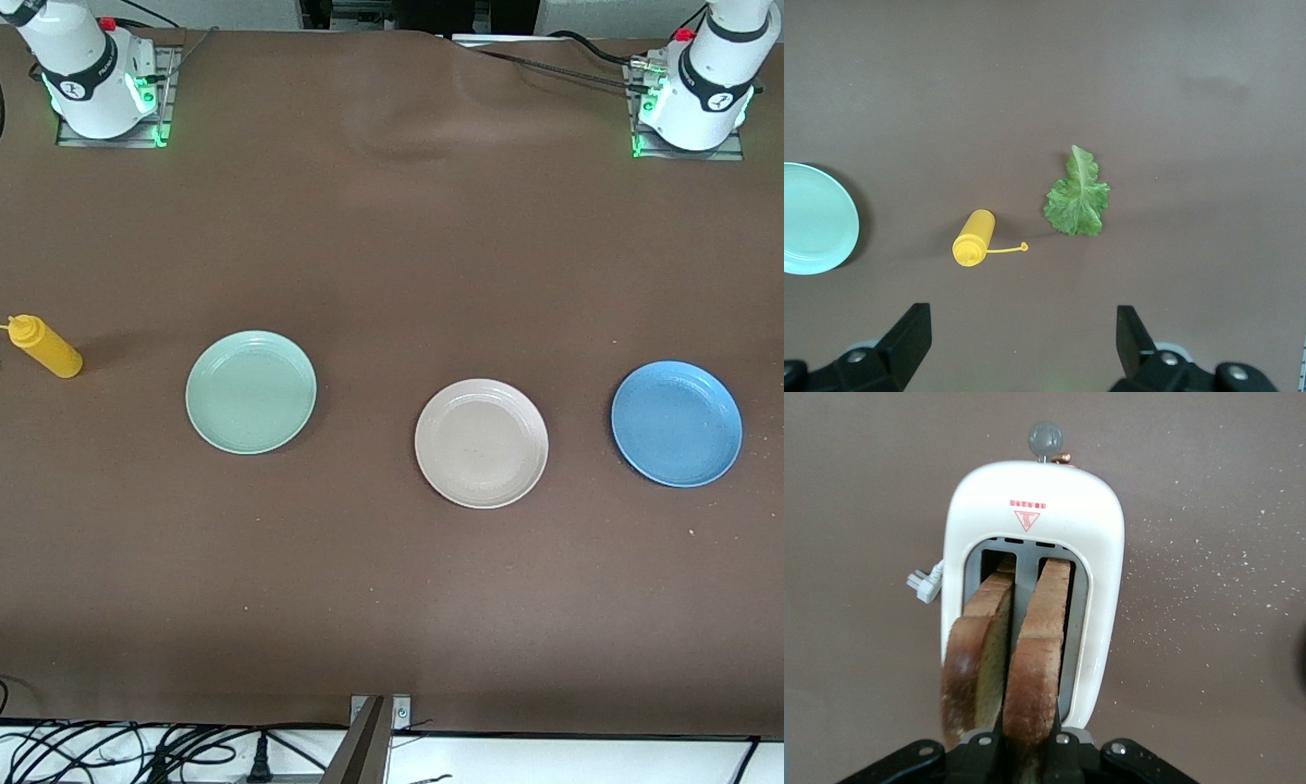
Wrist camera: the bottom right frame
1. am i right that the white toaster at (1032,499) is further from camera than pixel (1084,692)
No
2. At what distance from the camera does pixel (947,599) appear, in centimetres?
Estimated at 24 cm.
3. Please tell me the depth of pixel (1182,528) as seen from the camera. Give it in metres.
Maybe 0.36 m.
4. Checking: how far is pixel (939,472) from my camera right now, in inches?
Close to 15 in.
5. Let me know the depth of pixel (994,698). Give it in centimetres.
It's 23 cm away.
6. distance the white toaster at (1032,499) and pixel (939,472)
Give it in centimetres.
Roughly 21 cm.
